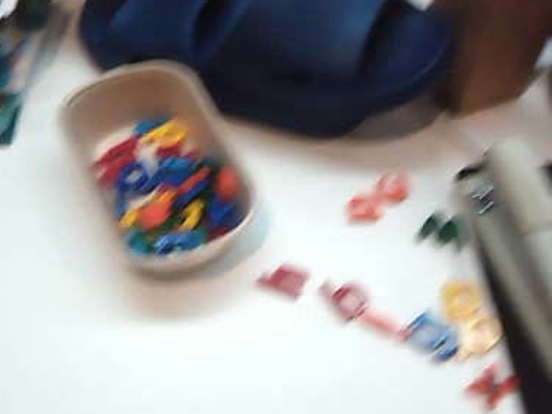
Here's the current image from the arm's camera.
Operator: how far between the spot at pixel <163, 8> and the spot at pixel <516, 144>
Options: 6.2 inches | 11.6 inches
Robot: 11.6 inches
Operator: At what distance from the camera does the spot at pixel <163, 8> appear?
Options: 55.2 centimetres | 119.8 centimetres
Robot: 55.2 centimetres
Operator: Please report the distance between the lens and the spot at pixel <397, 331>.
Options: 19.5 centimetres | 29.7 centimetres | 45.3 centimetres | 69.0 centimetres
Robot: 45.3 centimetres
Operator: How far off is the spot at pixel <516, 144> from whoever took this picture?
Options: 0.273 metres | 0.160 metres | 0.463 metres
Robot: 0.463 metres
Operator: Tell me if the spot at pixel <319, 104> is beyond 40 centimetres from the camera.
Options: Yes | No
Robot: Yes
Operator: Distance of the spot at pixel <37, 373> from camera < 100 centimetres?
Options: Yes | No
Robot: Yes
